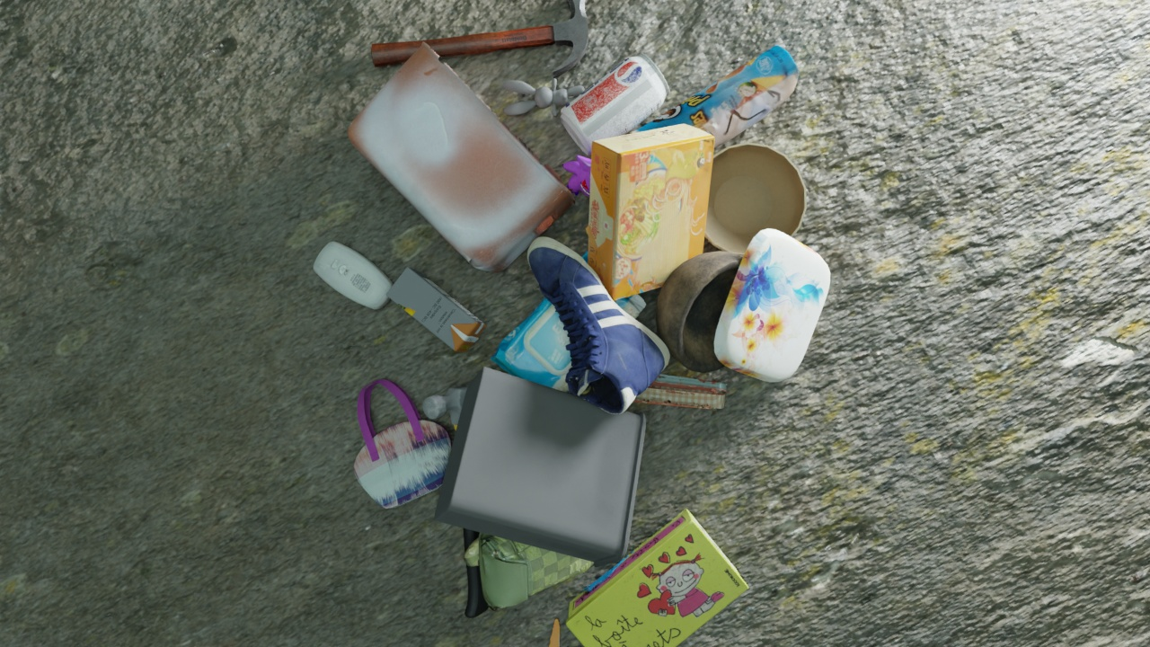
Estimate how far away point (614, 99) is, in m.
1.066
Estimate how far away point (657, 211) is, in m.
1.007
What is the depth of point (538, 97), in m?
1.116
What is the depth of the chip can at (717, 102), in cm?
110.5
